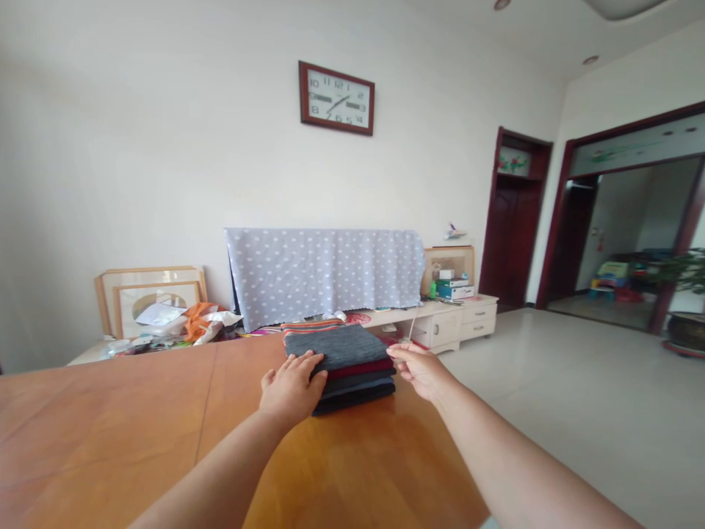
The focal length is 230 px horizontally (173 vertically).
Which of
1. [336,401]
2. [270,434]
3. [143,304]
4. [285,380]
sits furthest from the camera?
[143,304]

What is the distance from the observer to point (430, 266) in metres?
2.219

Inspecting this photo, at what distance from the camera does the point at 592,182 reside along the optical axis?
3130mm

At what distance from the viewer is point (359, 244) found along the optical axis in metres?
1.543

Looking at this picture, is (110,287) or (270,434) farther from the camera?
(110,287)

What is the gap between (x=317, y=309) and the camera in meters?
1.490

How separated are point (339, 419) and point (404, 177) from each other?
1.984m

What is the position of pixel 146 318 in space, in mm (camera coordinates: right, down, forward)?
(-1157, 405, 1221)

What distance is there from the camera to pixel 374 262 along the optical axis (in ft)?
5.323

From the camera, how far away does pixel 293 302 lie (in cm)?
142.2

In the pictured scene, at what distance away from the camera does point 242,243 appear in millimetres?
1198

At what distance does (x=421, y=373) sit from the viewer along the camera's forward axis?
1.266ft

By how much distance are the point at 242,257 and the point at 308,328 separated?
0.777m

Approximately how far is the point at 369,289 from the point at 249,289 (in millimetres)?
795

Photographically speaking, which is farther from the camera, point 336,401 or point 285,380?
point 336,401

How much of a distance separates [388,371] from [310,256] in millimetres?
1028

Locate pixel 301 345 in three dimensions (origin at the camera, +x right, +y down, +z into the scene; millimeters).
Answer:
(-112, 233, 492)

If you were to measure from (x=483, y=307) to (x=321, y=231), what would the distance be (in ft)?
5.521

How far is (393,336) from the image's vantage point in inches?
74.90

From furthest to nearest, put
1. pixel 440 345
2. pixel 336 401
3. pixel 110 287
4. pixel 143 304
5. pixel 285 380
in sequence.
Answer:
1. pixel 440 345
2. pixel 143 304
3. pixel 110 287
4. pixel 336 401
5. pixel 285 380

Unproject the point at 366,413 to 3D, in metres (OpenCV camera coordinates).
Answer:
(0.026, 0.373, 0.430)

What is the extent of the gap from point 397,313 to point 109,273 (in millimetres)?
1805

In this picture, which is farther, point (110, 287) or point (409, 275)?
point (409, 275)
